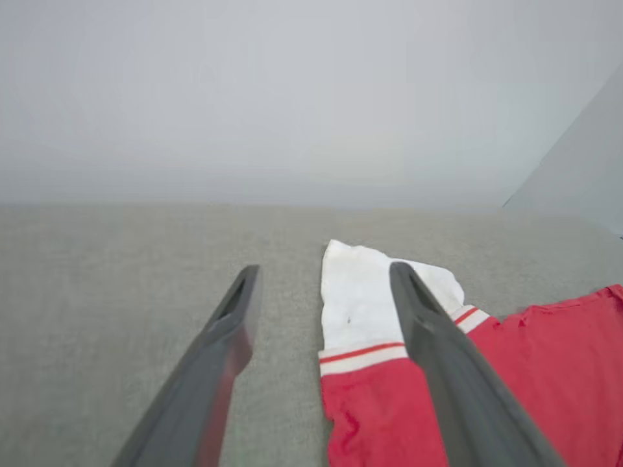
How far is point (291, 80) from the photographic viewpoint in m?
0.398

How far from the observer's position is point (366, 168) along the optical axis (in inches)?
20.45

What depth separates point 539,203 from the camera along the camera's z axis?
67.7 cm

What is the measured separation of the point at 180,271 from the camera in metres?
0.279

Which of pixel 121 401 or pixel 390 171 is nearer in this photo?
pixel 121 401

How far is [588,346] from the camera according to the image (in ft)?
0.996

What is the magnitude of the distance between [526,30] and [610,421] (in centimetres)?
45.6

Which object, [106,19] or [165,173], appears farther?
[165,173]

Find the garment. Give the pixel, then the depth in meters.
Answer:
(363,305), 0.285 meters

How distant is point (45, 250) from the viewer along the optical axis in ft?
0.898

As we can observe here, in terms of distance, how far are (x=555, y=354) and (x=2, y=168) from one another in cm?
64.4

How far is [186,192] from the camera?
0.489 m

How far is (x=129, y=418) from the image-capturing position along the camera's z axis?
197 millimetres

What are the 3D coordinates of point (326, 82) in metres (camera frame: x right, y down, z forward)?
(0.019, -0.196, 0.408)

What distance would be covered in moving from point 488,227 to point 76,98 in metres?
0.541

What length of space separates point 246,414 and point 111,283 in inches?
5.79

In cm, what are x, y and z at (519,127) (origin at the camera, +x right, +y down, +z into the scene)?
(35.2, -18.1, 51.6)

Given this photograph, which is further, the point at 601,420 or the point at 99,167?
the point at 99,167
